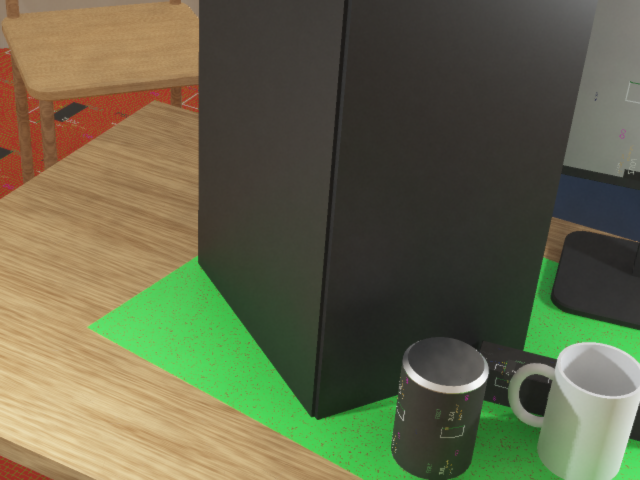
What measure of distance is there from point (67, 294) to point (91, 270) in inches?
1.97

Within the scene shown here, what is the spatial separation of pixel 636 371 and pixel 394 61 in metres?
0.356

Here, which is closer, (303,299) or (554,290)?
(303,299)

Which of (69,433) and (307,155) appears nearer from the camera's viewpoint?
(307,155)

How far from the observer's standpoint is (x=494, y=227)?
989 mm

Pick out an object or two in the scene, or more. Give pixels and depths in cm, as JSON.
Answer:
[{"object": "can", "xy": [438, 408], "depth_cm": 90.4}]

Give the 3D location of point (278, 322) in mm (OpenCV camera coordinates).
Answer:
(-40, 79, 1037)

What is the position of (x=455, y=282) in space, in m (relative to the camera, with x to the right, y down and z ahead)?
(0.126, 0.040, 1.003)

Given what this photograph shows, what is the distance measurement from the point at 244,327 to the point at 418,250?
24.8 centimetres

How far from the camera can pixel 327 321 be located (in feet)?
3.114

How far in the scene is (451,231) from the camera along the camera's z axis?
3.166ft

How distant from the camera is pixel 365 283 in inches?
37.29

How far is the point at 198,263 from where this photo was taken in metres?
1.215

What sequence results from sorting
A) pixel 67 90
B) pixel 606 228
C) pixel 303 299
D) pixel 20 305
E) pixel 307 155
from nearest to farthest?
1. pixel 307 155
2. pixel 303 299
3. pixel 20 305
4. pixel 606 228
5. pixel 67 90

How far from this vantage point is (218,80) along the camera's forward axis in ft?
3.431

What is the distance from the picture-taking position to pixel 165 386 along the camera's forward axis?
3.409 feet

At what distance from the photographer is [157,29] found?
2442mm

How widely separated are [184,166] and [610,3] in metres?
0.586
